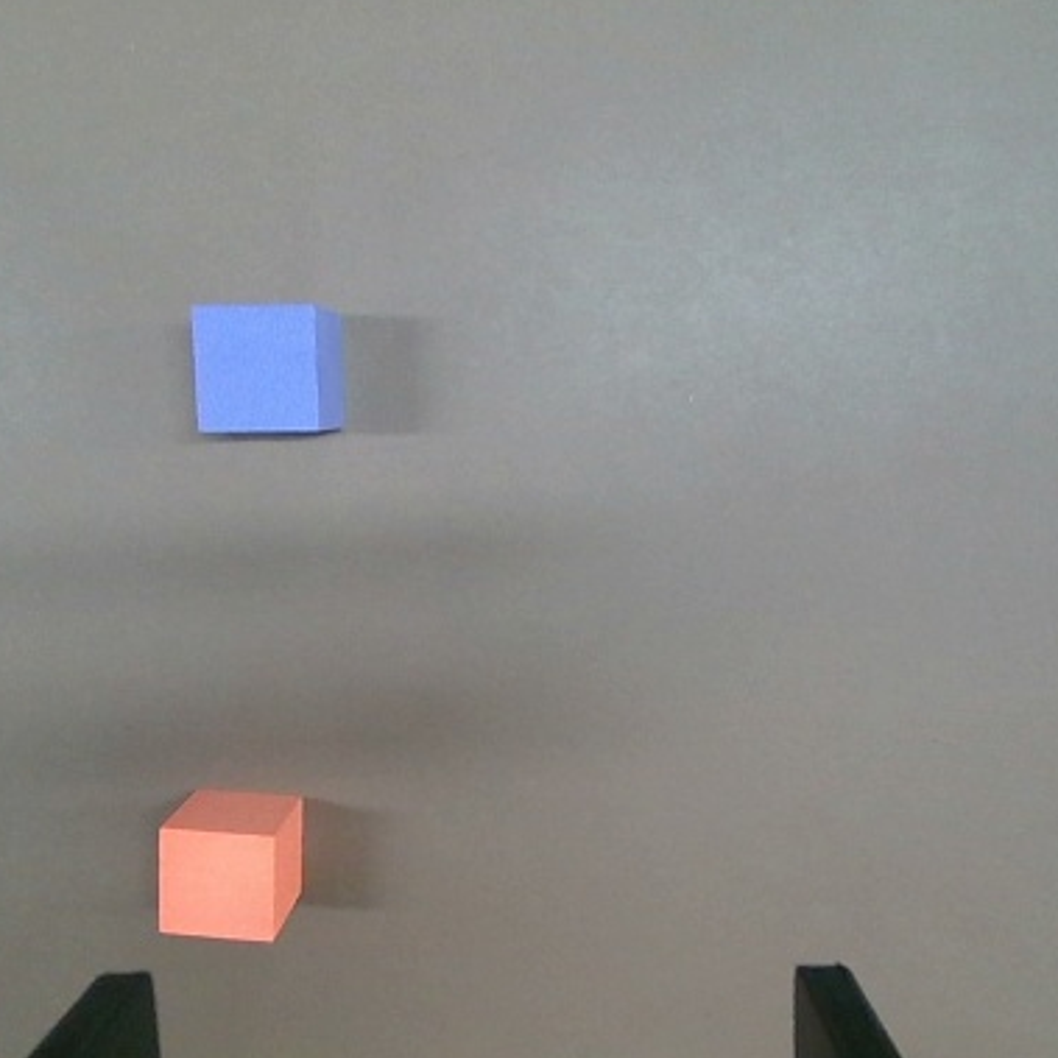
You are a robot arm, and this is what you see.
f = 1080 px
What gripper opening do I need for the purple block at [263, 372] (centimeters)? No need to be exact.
7 centimeters
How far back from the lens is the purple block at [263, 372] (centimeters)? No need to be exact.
52 centimeters
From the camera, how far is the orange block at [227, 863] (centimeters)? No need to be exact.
57 centimeters
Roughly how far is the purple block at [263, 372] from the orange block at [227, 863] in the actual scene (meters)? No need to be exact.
0.25 meters
